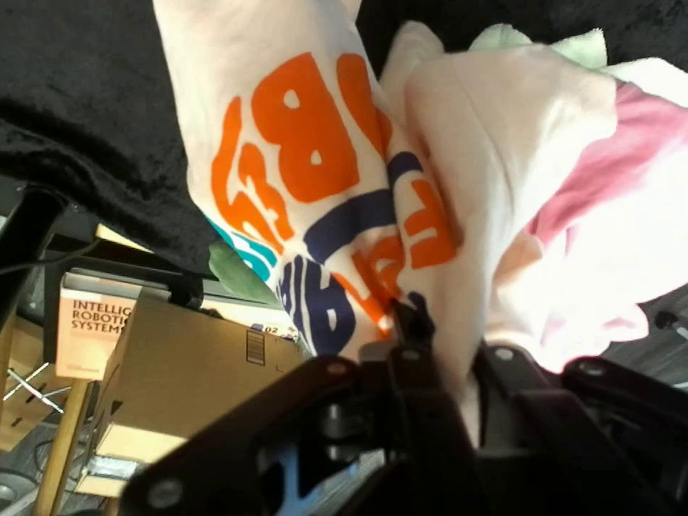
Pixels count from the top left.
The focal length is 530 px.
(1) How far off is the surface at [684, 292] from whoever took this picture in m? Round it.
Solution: 1.97
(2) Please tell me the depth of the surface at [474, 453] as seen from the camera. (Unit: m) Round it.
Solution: 0.09
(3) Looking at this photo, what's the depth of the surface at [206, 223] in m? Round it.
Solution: 0.44
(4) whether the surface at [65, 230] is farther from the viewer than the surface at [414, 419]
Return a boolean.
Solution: true
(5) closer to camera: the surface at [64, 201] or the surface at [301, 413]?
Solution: surface at [301, 413]
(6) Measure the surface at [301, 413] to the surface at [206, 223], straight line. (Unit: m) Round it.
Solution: 0.36
